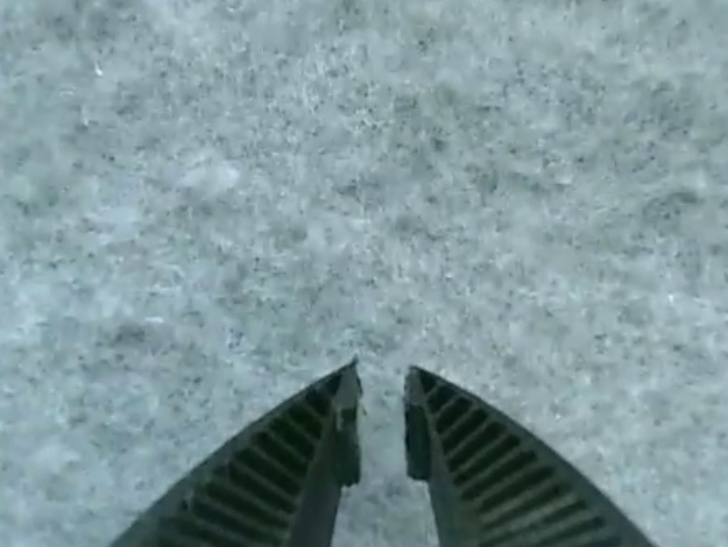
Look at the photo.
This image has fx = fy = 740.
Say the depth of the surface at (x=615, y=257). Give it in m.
Roughly 0.130 meters
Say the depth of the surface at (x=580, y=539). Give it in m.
Roughly 0.086 meters
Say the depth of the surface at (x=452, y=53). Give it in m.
Roughly 0.136 meters
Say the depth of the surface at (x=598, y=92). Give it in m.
Roughly 0.132 meters
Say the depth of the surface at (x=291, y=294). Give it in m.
Roughly 0.137 meters
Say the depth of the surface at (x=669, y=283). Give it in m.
Roughly 0.128 meters
